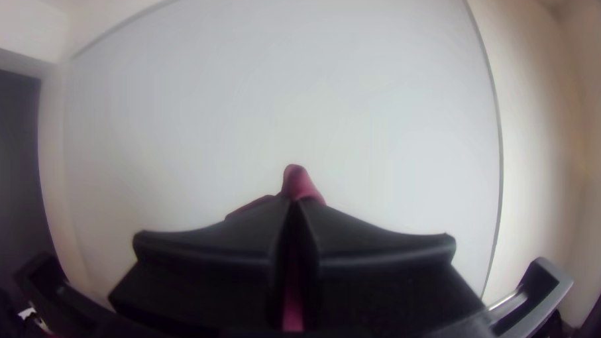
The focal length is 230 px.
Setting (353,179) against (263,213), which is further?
(353,179)

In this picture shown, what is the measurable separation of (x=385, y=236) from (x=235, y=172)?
0.568 metres

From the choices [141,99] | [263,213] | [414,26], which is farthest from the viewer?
[141,99]

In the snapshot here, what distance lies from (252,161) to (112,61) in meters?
0.704

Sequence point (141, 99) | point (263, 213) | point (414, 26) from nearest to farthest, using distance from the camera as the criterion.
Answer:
point (263, 213), point (414, 26), point (141, 99)

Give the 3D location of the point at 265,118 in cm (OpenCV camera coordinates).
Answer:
(-9.0, -12.8, 56.6)

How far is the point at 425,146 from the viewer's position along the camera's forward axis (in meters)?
0.549

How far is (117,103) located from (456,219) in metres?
1.184

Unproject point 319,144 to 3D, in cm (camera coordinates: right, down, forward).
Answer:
(4.8, -6.2, 56.5)

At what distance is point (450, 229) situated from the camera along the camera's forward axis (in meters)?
0.568

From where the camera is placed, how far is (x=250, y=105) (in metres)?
0.564

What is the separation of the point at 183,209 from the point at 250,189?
224 mm

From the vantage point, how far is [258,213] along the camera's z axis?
0.075 m

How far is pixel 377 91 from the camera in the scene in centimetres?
54.2

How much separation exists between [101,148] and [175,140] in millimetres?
395

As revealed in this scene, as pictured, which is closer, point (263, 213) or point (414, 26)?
point (263, 213)

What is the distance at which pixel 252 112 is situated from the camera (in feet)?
1.856

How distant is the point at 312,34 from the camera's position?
1.747 feet

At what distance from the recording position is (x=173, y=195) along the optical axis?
60.4 cm

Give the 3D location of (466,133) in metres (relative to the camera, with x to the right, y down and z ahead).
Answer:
(0.490, -0.088, 0.536)

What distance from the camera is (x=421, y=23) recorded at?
0.507 meters

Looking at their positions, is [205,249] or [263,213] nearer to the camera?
[205,249]

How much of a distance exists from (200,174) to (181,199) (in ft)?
0.345
